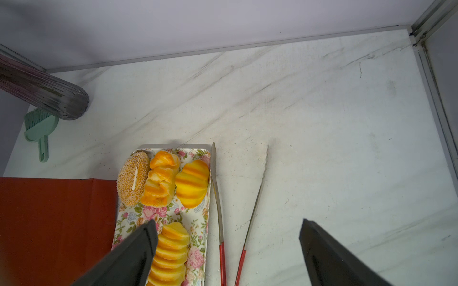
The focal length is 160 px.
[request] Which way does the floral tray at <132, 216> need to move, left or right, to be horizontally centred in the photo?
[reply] right
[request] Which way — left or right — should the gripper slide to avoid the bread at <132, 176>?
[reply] right
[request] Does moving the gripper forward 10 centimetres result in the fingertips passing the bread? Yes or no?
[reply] no
